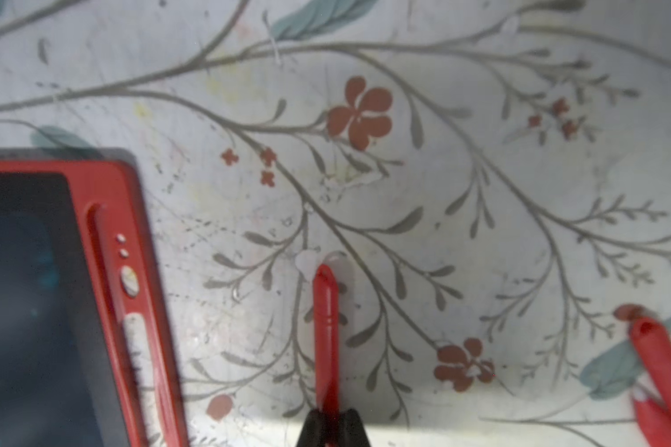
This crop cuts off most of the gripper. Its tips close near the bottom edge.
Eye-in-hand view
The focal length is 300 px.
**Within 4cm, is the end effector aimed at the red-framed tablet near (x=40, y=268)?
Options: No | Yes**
No

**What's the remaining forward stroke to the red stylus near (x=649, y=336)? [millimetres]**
6mm

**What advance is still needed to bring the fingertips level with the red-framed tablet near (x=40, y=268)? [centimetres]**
0.8cm

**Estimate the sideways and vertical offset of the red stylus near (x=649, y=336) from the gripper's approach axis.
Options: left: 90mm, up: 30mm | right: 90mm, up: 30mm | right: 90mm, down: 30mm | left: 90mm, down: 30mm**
right: 90mm, up: 30mm

